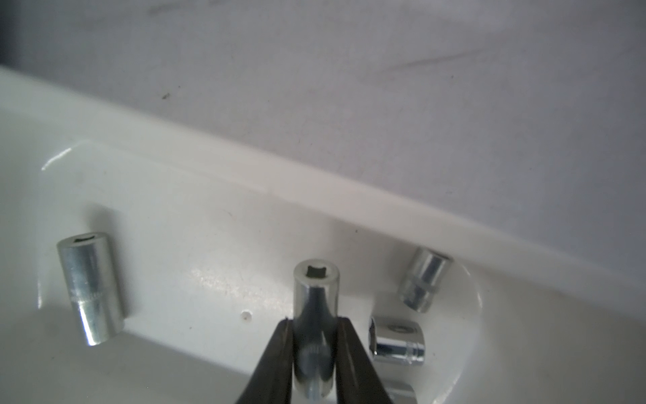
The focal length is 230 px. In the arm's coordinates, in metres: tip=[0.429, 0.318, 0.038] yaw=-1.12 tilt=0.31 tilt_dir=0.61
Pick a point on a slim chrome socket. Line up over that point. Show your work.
Slim chrome socket: pixel (316, 290)
Where the gripper would land: (317, 331)
Gap right in the image ≈ 0.001 m
Gap up in the image ≈ 0.026 m
Image right, in the arm's axes = (cos(yaw), sin(yaw)) = (cos(-1.12), sin(-1.12)) = (0.436, -0.900)
Image up, in the arm's axes = (-sin(yaw), cos(yaw)) = (0.900, 0.436)
Move = gap right · image right + gap up · image up = 0.001 · (0.436, -0.900) + 0.026 · (0.900, 0.436) = (0.024, 0.010) m
Target = tip + move = (0.429, 0.318) + (0.024, 0.010) = (0.453, 0.328) m
Length of the move = √(0.024² + 0.010²) = 0.026 m
Already lined up (within 0.02 m)? 0.026 ≥ 0.02, so no
